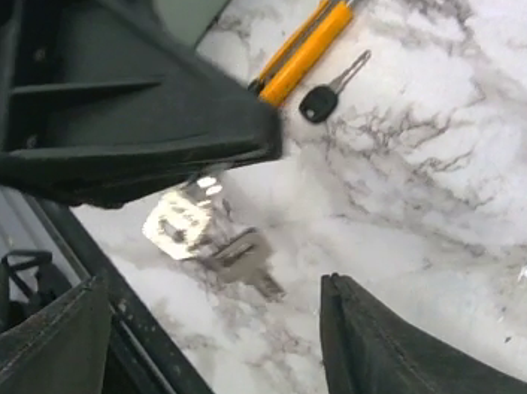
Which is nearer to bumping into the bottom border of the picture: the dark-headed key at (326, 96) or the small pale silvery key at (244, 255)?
The small pale silvery key
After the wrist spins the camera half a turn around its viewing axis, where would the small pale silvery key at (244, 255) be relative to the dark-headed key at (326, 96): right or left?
Right
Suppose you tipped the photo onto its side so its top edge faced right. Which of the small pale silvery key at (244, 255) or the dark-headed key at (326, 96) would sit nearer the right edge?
The dark-headed key
